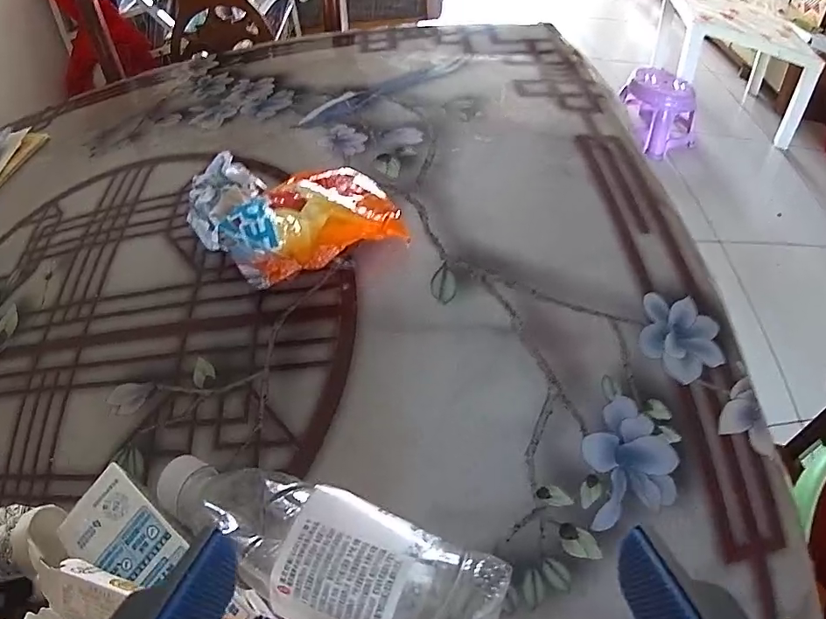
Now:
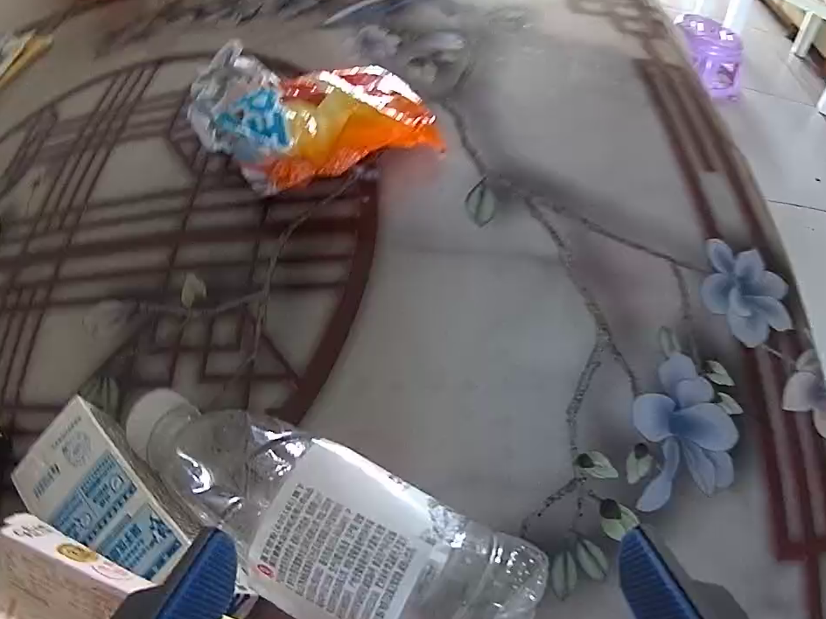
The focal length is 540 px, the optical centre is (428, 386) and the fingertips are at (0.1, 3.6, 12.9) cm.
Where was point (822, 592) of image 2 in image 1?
[773, 586]
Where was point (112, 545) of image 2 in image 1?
[152, 582]
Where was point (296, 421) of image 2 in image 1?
[300, 476]
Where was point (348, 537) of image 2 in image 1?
[349, 557]
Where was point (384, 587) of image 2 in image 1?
[379, 593]
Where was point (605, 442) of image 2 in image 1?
[560, 476]
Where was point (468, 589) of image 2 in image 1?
[445, 590]
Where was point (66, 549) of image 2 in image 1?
[116, 582]
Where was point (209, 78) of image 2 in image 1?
[204, 185]
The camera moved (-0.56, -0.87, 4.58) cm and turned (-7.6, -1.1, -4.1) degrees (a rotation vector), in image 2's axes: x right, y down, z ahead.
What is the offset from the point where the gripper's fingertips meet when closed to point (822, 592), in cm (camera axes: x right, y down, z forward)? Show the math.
In image 1: (773, 586)
Lens distortion: too large to triangulate
Estimated depth: about 18.2 cm
Right of the camera: about 17.9 cm
Down from the camera: about 9.3 cm
From the fingertips = (right, down, depth) - fingertips = (17.9, 9.3, 18.2) - (0.1, 3.6, 12.9) = (17.8, 5.7, 5.3) cm
If I closed now, would that point be between the fingertips? no
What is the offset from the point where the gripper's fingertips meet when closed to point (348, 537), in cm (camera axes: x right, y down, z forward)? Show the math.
In image 1: (349, 557)
Lens distortion: small
Without the rotation = (349, 557) rotated by (7.6, 1.1, 4.1) degrees = (353, 475)
Disparity in y = 475 - 537 = -62 px
Pixels from centre = 475 - 386 = 89 px
Depth = (focal length * move down - pixels from centre * move ahead) / disparity = (540 * (-0.87) - 89 * 4.58) / (-62) = (-469.8 - 407.62) / (-62) = -877.42 / (-62) = 14.2 cm
Right of the camera: about -2.2 cm
Down from the camera: about 4.1 cm
From the fingertips = (right, down, depth) - fingertips = (-2.2, 4.1, 14.2) - (0.1, 3.6, 12.9) = (-2.3, 0.5, 1.3) cm
If I closed now, would that point be between the fingertips? maybe
